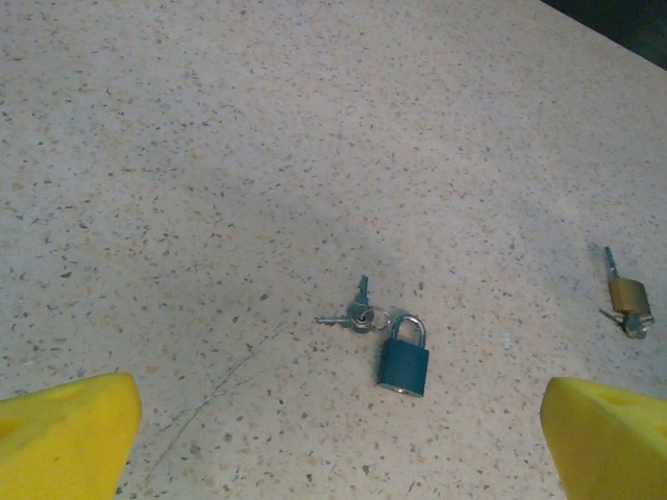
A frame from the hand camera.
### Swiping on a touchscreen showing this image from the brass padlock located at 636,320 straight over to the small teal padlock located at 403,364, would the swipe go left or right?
left

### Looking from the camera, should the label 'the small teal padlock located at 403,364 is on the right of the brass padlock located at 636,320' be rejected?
yes

